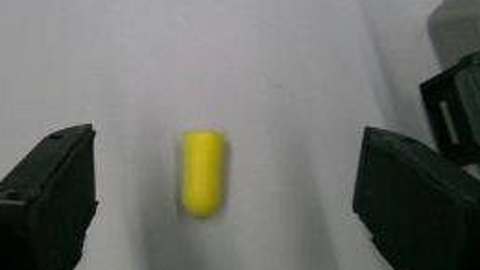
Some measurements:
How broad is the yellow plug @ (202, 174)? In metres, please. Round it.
0.01

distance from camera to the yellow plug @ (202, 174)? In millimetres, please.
116

